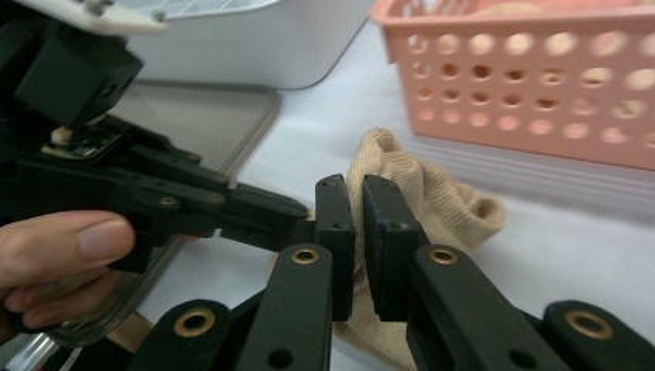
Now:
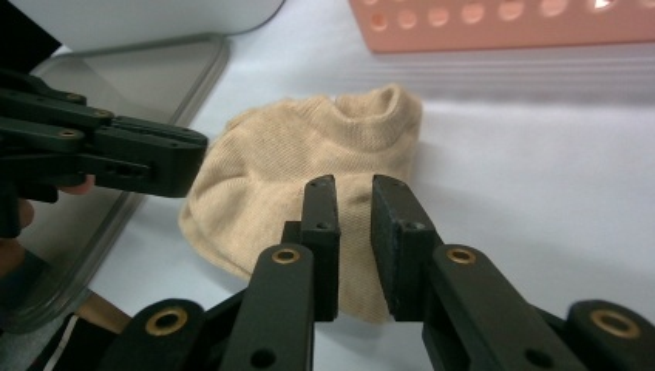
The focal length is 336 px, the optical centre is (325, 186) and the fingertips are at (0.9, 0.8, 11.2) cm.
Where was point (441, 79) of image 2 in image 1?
[475, 169]
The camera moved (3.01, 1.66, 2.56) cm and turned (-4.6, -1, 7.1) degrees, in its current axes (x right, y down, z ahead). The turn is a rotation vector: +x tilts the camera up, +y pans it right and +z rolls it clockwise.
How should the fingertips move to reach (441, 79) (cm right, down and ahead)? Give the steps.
Match in image 1: (475, 169)
Lens distortion: small
Without the rotation = (475, 169) rotated by (4.6, 1, -7.1) degrees = (479, 122)
Parallax in y = 122 − 79 = 43 px
Pixels from centre = 122 − 186 = -64 px
Depth = (focal length × move down − pixels from centre × move ahead) / parallax = (336 × 1.66 − (-64) × 2.56) / 43 = (557.76 − (-163.84)) / 43 = 721.6 / 43 = 16.8 cm
Right of the camera = (x − centre x) × depth / focal length = (441 − 325) × 16.8 / 336 = 5.8 cm
Down from the camera = (y − centre y) × depth / focal length = (79 − 186) × 16.8 / 336 = -5.4 cm
Offset = (right, down, depth) − fingertips = (5.8, -5.4, 16.8) − (0.9, 0.8, 11.2) = (4.9, -6.2, 5.6) cm
Between the fingers? no
